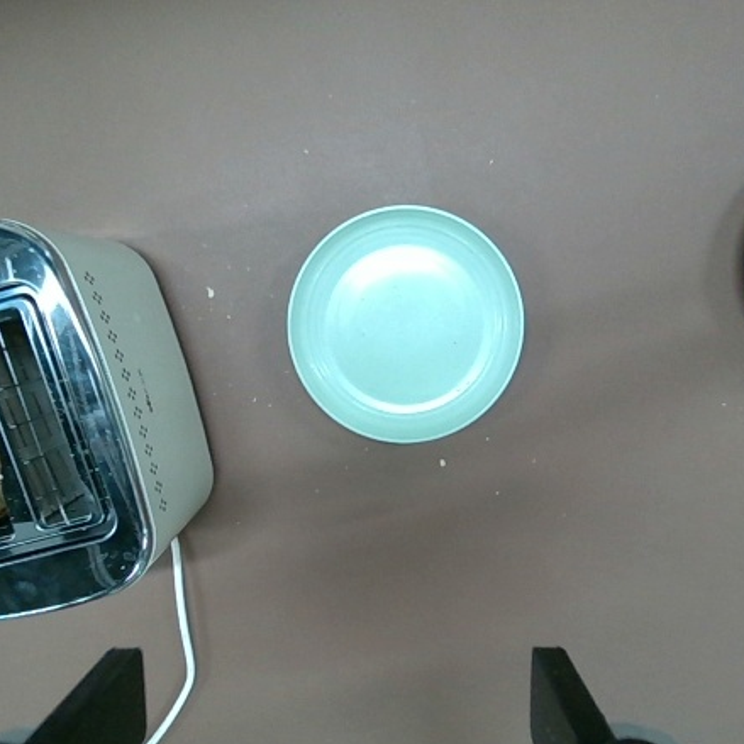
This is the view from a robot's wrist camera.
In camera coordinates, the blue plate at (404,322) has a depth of 56.6 centimetres.
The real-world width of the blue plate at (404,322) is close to 19.7 centimetres.
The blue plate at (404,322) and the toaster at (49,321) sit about 28.0 centimetres from each other.
